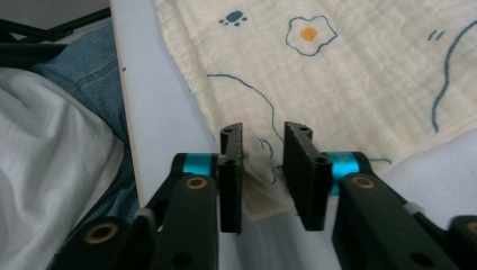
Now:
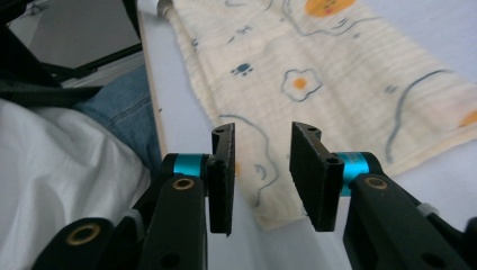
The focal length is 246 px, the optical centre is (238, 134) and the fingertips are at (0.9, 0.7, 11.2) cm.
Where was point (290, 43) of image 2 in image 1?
out of view
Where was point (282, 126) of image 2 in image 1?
[290, 88]
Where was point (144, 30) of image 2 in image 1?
out of view
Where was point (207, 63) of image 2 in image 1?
[188, 11]
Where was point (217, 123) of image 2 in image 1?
[203, 84]
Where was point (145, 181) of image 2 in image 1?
[117, 155]
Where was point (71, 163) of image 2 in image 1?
[19, 134]
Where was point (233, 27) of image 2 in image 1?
out of view
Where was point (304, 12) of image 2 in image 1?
out of view
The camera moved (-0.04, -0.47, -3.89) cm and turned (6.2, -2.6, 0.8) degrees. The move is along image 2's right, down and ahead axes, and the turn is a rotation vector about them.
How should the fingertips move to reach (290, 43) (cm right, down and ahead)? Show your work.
Same point in image 1: out of view, so can't triangulate
Estimated depth ≈ 20.4 cm
Right of the camera = (x − centre x) × depth ÷ focal length = (290 − 238) × 20.4 ÷ 246 = 4.3 cm
Down from the camera = (y − centre y) × depth ÷ focal length = (43 − 134) × 20.4 ÷ 246 = -7.5 cm
From the fingertips = (right, down, depth) − fingertips = (4.3, -7.5, 20.4) − (0.9, 0.7, 11.2) = (3.4, -8.2, 9.2) cm
Between the fingers? no
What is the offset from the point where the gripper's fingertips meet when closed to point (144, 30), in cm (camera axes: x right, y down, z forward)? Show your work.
Same point in image 1: out of view, so can't triangulate
Estimated depth ≈ 27.5 cm
Right of the camera = (x − centre x) × depth ÷ focal length = (144 − 238) × 27.5 ÷ 246 = -10.5 cm
Down from the camera = (y − centre y) × depth ÷ focal length = (30 − 134) × 27.5 ÷ 246 = -11.6 cm
From the fingertips = (right, down, depth) − fingertips = (-10.5, -11.6, 27.5) − (0.9, 0.7, 11.2) = (-11.4, -12.3, 16.3) cm
Between the fingers? no
